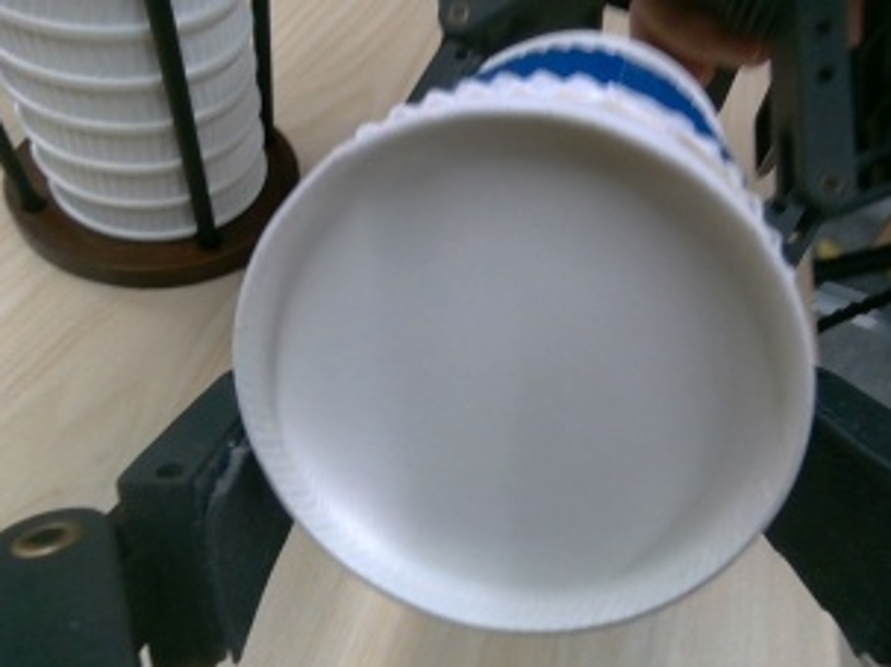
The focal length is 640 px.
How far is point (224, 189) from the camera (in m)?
0.229
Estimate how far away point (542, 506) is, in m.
0.075
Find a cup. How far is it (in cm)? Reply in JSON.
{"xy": [524, 359], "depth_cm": 7.1}
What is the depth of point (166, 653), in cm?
7.2
